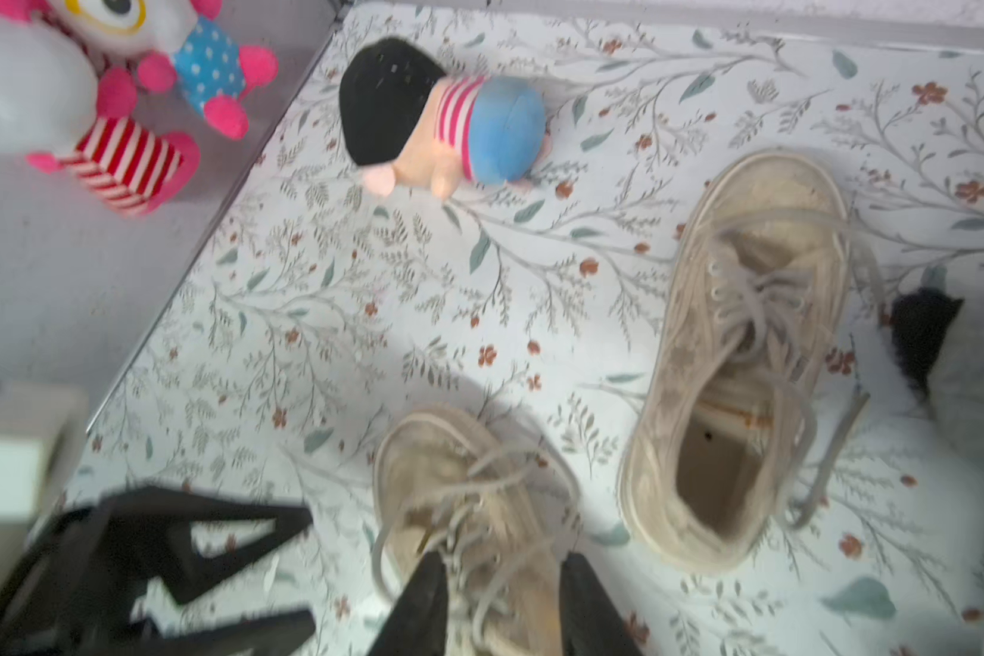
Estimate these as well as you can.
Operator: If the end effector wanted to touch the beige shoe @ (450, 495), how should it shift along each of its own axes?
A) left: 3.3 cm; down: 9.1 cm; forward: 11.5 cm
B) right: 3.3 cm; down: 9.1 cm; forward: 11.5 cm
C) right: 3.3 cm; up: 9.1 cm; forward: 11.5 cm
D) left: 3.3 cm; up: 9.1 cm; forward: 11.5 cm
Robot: A) left: 3.3 cm; down: 9.1 cm; forward: 11.5 cm
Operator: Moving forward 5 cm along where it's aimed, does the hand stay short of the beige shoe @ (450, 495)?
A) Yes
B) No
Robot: A) Yes
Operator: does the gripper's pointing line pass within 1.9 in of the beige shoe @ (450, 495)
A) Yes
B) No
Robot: B) No
